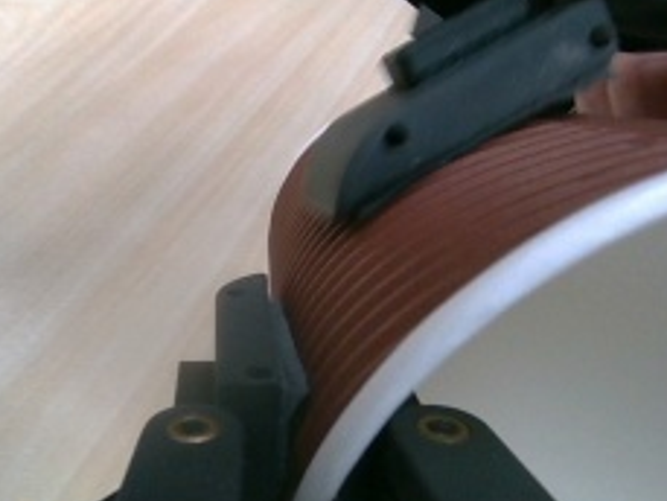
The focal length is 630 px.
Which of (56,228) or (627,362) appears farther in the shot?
(56,228)

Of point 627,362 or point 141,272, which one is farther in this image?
point 141,272

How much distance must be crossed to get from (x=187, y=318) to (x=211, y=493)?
0.515 feet

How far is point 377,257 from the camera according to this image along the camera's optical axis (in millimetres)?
85

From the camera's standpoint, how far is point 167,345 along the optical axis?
20.1 cm

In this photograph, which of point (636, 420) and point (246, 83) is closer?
point (636, 420)

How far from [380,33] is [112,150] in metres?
0.22

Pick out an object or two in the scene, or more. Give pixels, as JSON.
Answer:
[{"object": "loose paper cup", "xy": [537, 304]}]

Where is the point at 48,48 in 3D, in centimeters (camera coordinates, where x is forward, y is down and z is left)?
(24.1, -8.1, 11.4)

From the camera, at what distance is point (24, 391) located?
16.6 cm

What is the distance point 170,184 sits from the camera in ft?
0.78

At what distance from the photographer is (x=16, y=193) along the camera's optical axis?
198 millimetres

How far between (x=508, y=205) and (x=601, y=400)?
83mm

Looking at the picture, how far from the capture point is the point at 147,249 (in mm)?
217

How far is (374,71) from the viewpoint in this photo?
37.2cm

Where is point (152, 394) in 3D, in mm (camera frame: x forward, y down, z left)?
(189, 45, 56)

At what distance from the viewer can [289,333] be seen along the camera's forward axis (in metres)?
0.09

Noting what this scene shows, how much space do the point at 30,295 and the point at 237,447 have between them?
0.14 m
